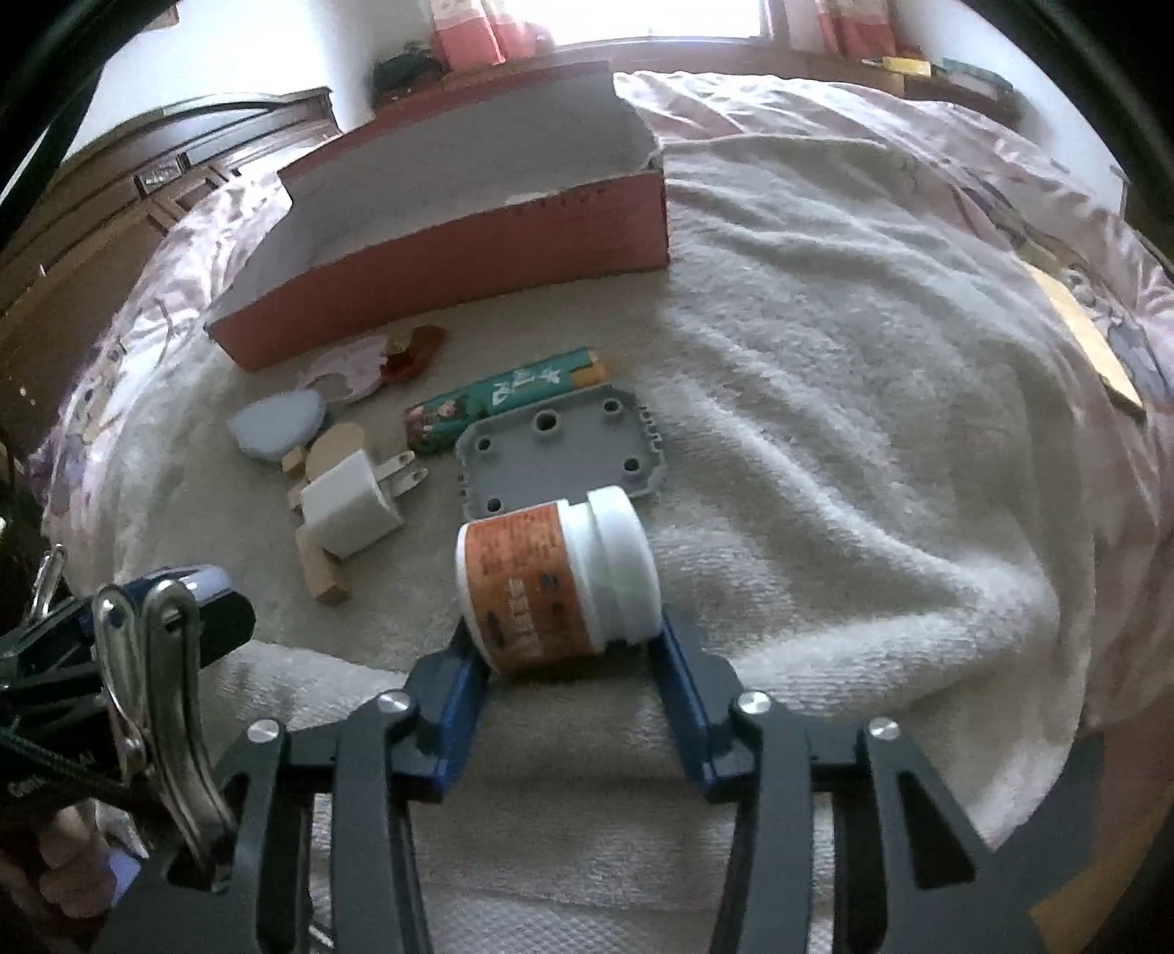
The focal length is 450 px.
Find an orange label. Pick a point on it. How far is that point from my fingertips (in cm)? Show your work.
Where the fingertips would meet: pixel (572, 625), depth ~ 12.9 cm
Orange label: pixel (523, 597), depth ~ 9.5 cm
Forward = object depth - fingertip depth = 9.5 - 12.9 = -3.4 cm
Right of the fingertips ~ -1.1 cm
Down from the fingertips ~ -1.6 cm
Distance = sqrt(forward**2 + right**2 + down**2) = sqrt((-3.4)**2 + (-1.1)**2 + (-1.6)**2) = 3.9 cm
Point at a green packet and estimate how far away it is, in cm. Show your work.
Location: (434, 425)
Edge pixels: (407, 438), (595, 356)
Size in the image = sqrt((595 - 407)**2 + (438 - 356)**2) = 205 px
Real size ~ 7.6 cm
Depth = focal length * real size / size in the image = 450 * 7.6 / 205 = 16.7 cm
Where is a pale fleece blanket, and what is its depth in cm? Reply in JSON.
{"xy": [858, 379], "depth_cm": 14.3}
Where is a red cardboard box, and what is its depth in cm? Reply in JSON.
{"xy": [511, 180], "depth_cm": 27.7}
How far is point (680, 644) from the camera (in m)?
0.093
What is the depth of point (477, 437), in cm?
15.4
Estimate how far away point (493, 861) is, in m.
0.091
